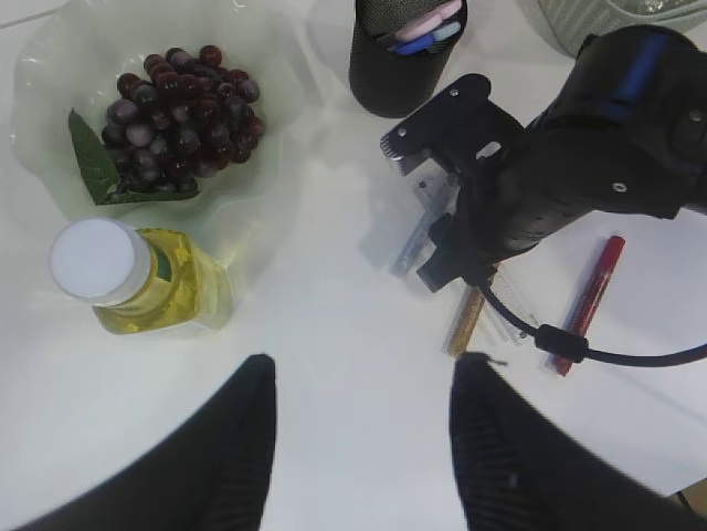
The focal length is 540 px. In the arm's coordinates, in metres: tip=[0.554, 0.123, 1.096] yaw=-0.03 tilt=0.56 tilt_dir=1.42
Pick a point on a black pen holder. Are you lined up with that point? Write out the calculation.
Black pen holder: at (393, 86)
Going straight down, the gripper lands at: (328, 363)
Offset right in the image ≈ 0.047 m
Offset up in the image ≈ 0.219 m
Image right, in the arm's axes = (cos(yaw), sin(yaw)) = (cos(-0.03), sin(-0.03)) = (1.000, -0.030)
Image up, in the arm's axes = (-sin(yaw), cos(yaw)) = (0.030, 1.000)
Move = offset right * image right + offset up * image up = 0.047 * (1.000, -0.030) + 0.219 * (0.030, 1.000) = (0.054, 0.218) m
New position = tip + move = (0.554, 0.123) + (0.054, 0.218) = (0.608, 0.341) m
Distance to move = sqrt(0.054^2 + 0.218^2) = 0.225 m
Lined up (within 0.02 m)? 0.225 >= 0.02, so no
